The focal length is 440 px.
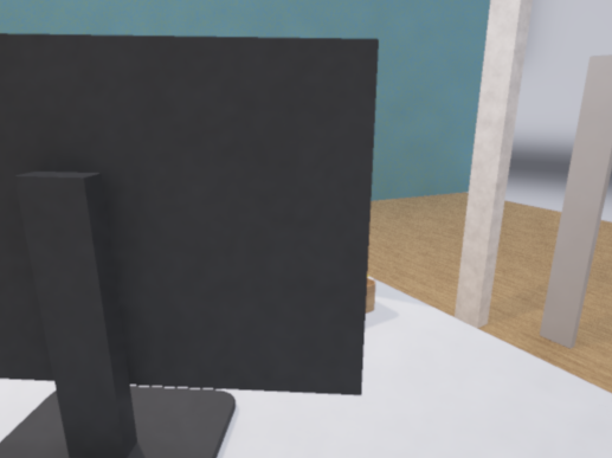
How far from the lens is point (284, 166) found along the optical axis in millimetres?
356

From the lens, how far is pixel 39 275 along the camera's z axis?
0.38 metres

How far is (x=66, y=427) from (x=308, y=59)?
39.4 cm

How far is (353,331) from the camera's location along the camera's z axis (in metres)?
0.39

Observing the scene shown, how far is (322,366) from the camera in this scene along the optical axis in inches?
15.86

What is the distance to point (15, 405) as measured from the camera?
0.52m

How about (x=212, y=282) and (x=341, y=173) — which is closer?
(x=341, y=173)

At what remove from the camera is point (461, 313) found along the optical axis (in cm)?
227.1

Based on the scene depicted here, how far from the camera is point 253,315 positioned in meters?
0.40

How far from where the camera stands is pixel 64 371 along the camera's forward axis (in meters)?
0.40

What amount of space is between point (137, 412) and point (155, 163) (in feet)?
0.95

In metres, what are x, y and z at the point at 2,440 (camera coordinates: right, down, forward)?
(-0.303, 0.212, 0.450)

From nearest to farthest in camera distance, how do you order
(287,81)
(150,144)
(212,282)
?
1. (287,81)
2. (150,144)
3. (212,282)

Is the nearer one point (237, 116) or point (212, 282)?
point (237, 116)

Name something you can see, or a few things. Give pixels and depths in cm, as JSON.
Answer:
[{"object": "monitor", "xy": [152, 250], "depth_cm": 38.8}]

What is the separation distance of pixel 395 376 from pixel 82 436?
14.04 inches

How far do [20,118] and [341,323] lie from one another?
314 mm

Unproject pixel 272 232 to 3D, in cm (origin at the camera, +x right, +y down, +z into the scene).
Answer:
(-2.8, 0.3, 37.3)
